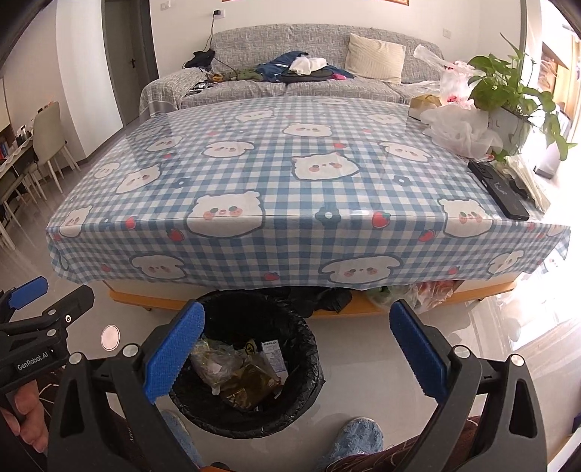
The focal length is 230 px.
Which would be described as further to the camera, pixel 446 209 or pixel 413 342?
pixel 446 209

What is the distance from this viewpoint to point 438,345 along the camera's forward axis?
68mm

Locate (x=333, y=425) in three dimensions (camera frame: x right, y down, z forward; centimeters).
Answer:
(10.4, 48.2, 43.0)

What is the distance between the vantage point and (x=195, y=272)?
35.2 cm

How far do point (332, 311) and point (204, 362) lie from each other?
0.30m

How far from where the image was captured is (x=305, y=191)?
0.30m

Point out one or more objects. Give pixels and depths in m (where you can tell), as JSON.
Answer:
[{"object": "wrappers", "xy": [237, 373], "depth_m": 0.405}, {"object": "potted plant", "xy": [510, 85]}, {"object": "black remote", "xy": [497, 188]}, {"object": "table", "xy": [368, 235], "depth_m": 0.280}, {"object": "tissue box", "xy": [424, 102], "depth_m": 0.494}]

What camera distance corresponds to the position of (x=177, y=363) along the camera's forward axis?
7.8cm

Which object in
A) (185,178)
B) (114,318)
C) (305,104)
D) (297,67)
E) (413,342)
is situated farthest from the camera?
(297,67)

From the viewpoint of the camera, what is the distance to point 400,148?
393 millimetres

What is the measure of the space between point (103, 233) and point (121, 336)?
564 millimetres

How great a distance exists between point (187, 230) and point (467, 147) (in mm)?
557

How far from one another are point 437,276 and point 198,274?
421 mm

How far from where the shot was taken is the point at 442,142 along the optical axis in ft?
1.35

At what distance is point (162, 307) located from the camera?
51.5cm

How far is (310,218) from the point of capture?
0.27 m

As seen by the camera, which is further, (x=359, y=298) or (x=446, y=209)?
(x=359, y=298)

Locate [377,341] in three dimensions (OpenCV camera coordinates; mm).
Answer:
(251, 307, 585)
